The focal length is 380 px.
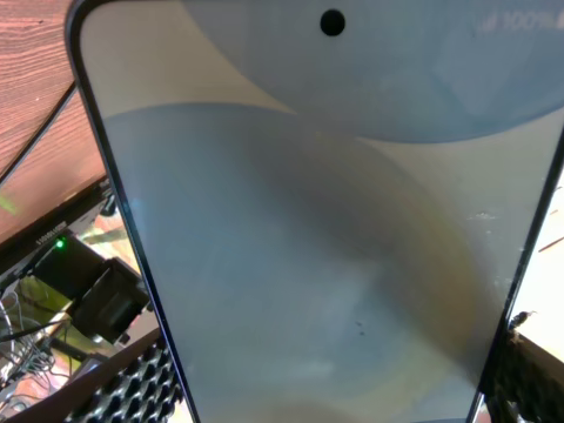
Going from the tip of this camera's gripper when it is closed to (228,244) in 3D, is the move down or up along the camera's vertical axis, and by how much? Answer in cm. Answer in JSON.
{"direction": "up", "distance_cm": 2.8}

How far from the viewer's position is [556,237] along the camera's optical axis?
0.872m

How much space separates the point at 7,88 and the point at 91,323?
0.282 m

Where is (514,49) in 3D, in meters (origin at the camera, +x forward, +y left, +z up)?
(0.051, -0.033, 0.023)

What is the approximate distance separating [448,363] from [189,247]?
6.3 cm

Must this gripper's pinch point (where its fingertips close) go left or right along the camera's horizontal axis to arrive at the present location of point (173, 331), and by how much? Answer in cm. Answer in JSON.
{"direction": "left", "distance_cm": 3.2}

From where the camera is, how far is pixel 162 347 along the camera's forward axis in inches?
3.47

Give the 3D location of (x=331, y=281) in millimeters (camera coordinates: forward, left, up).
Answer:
(76, -10, -14)

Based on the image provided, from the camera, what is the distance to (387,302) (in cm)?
7.7

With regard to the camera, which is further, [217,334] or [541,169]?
[217,334]

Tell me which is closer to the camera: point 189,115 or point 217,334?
point 189,115

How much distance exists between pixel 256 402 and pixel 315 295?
39 mm

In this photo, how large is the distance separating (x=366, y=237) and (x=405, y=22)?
36mm

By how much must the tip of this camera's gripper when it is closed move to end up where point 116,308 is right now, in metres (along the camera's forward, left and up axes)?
(0.361, 0.196, -0.077)

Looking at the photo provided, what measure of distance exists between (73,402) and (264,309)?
0.036 m

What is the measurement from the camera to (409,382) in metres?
0.089

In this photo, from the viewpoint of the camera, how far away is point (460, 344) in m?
0.081

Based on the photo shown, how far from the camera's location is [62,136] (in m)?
0.375

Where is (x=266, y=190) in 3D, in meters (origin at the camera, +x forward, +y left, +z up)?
(0.067, 0.003, 0.004)

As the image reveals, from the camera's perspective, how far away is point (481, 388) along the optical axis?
85 mm

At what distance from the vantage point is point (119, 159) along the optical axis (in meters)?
0.068

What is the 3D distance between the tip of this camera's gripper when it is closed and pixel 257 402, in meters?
0.020

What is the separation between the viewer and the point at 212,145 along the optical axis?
0.211 feet

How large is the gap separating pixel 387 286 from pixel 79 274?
0.476m
